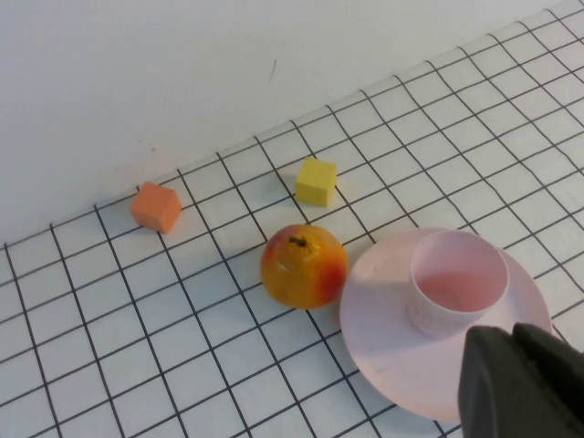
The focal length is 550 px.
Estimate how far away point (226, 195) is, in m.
0.604
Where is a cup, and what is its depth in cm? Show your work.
Pixel: (459, 273)
Opposite edges: (456, 332), (461, 231)
Apparent size = √((461 − 456)² + (332 − 231)²) = 101 px
Physical size ≈ 8.6 cm
Depth = focal length × physical size ÷ apparent size = 550 × 8.6 ÷ 101 = 46.8 cm
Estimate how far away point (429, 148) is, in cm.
62.8
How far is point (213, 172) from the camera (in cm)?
61.8
